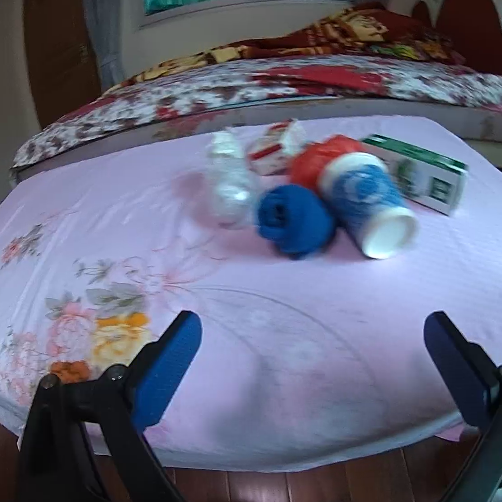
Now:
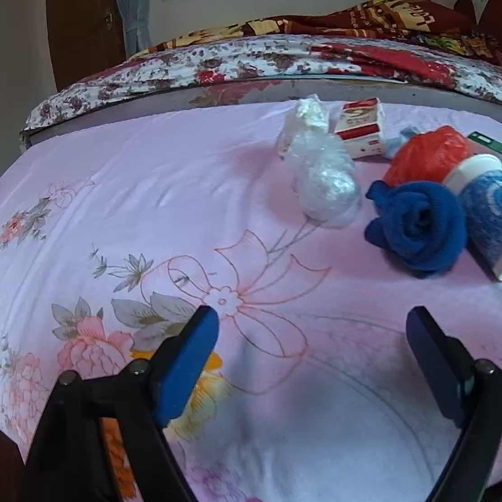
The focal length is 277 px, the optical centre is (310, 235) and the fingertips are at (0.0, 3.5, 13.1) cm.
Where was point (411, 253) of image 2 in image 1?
[276, 239]
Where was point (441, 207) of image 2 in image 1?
[291, 202]
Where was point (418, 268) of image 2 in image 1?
[288, 251]
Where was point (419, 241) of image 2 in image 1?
[279, 230]
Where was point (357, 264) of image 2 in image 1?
[248, 252]
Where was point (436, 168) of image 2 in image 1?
[312, 171]
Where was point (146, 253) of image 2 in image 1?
[110, 257]
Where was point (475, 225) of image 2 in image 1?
[340, 213]
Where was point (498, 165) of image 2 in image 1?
[370, 161]
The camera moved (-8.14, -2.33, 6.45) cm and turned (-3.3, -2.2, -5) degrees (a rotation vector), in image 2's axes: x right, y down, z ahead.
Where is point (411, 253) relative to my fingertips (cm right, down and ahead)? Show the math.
Same point in image 1: (276, 239)
Lens distortion: small
With the camera's turn undone = (276, 239) rotated by (3.3, 2.2, 5) degrees = (287, 221)
Disparity in x = 287 - 411 = -124 px
Pixels from centre = 287 - 310 = -23 px
Depth = (focal length * move right - pixels from centre * move ahead) / disparity = (277 * (-8.14) - (-23) * 6.45) / (-124) = (-2254.78 - (-148.35)) / (-124) = -2106.43 / (-124) = 17.0 cm
Right of the camera ~ 6.5 cm
Down from the camera ~ 1.2 cm
Offset = (right, down, depth) - fingertips = (6.5, 1.2, 17.0) - (0.0, 3.5, 13.1) = (6.5, -2.3, 3.9) cm
If I closed now, would that point be between the fingertips? no
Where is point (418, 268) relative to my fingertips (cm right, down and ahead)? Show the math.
Same point in image 1: (288, 251)
Lens distortion: small
With the camera's turn undone = (288, 251) rotated by (3.3, 2.2, 5) degrees = (298, 234)
Disparity in x = 298 - 418 = -120 px
Pixels from centre = 298 - 310 = -12 px
Depth = (focal length * move right - pixels from centre * move ahead) / disparity = (277 * (-8.14) - (-12) * 6.45) / (-120) = (-2254.78 - (-77.4)) / (-120) = -2177.38 / (-120) = 18.1 cm
Right of the camera ~ 7.5 cm
Down from the camera ~ 2.3 cm
Offset = (right, down, depth) - fingertips = (7.5, 2.3, 18.1) - (0.0, 3.5, 13.1) = (7.5, -1.2, 5.0) cm
If I closed now, would that point be between the fingertips? no
